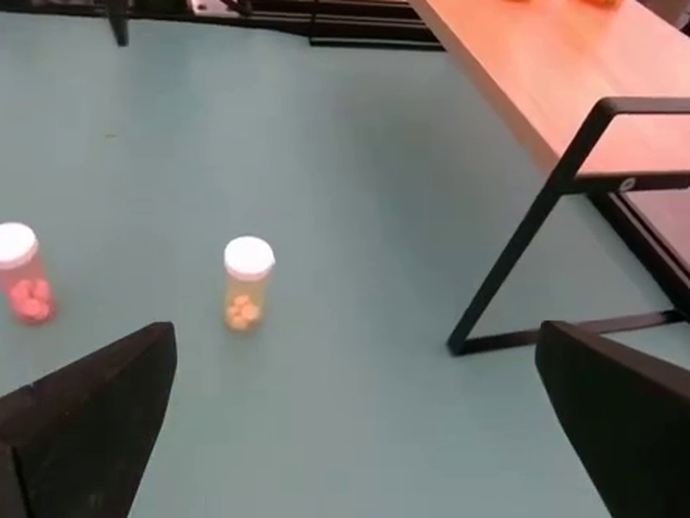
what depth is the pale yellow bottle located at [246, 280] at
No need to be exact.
around 27 cm

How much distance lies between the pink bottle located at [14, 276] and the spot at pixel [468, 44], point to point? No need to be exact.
around 28 cm

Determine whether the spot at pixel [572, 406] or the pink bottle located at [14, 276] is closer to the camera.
the spot at pixel [572, 406]

